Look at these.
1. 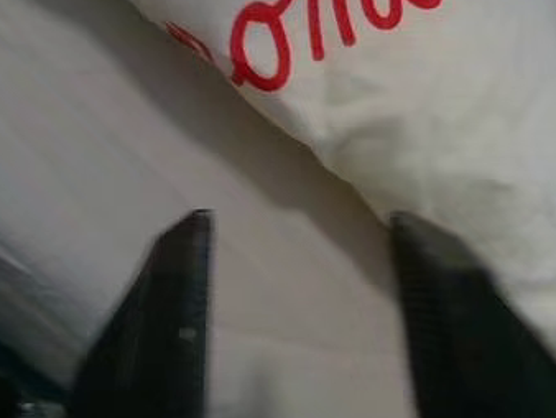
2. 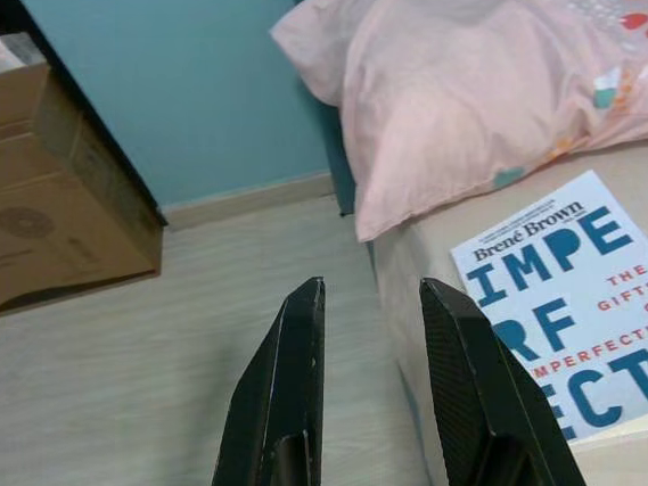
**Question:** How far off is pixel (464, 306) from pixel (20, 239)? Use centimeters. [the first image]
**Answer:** 15.1 cm

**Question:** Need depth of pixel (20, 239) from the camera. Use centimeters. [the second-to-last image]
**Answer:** 19.9 cm

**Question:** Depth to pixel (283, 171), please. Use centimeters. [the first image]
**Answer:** 20.7 cm

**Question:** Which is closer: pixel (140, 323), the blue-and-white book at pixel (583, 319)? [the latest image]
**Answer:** the blue-and-white book at pixel (583, 319)

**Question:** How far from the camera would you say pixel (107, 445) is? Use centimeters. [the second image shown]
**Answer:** 81.8 cm

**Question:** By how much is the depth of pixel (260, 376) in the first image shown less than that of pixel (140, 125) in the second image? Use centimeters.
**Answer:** 65.6 cm

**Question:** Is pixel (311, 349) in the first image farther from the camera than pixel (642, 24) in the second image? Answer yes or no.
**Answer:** no

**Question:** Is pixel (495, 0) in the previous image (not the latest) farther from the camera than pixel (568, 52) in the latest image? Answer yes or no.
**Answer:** no

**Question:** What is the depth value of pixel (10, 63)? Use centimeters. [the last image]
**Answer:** 106.3 cm

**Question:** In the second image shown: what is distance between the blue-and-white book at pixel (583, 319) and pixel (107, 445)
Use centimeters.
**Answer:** 79.9 cm

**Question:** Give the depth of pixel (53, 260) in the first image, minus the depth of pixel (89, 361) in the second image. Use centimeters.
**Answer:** -69.9 cm

